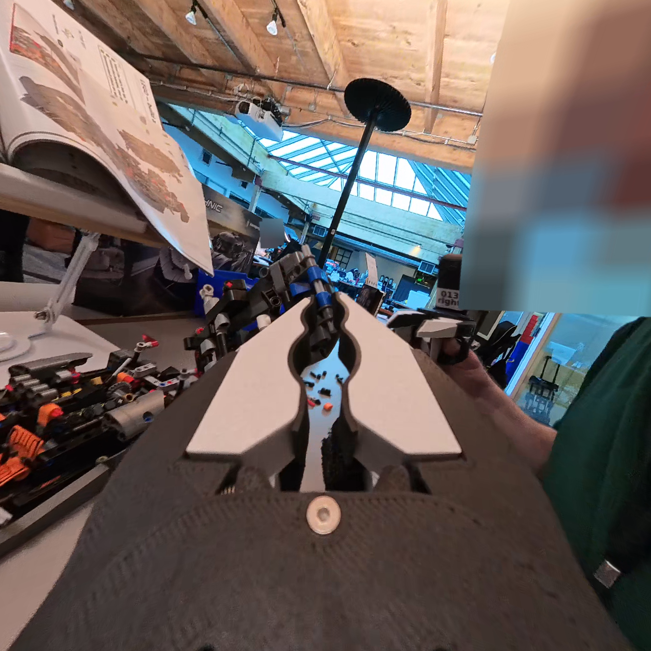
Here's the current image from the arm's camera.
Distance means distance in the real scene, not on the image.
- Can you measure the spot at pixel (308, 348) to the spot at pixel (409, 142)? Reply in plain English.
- Going straight from the spot at pixel (308, 348) to the spot at pixel (409, 142) covers 4.961m.
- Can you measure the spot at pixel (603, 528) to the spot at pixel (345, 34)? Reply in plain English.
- Going straight from the spot at pixel (603, 528) to the spot at pixel (345, 34) covers 4.559m.
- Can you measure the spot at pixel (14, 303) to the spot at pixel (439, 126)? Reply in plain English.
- Going straight from the spot at pixel (14, 303) to the spot at pixel (439, 126) covers 4.909m.
